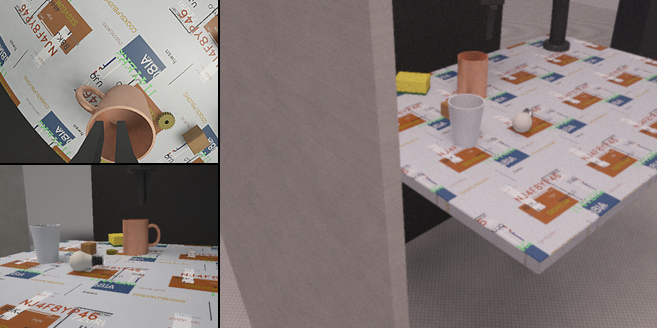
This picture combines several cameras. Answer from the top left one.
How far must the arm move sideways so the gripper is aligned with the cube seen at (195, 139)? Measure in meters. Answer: Looks like 0.137 meters right.
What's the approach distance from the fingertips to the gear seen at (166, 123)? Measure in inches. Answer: The gear seen at (166, 123) is 5.4 inches ahead.
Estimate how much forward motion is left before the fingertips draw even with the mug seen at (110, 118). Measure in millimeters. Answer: Approx. 149 millimeters.
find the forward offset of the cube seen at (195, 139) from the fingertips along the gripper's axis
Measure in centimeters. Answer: Still 10.8 centimeters.
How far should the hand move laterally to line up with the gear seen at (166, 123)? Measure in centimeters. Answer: That's 8.9 centimeters right.
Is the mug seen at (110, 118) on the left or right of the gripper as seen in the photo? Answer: That's left.
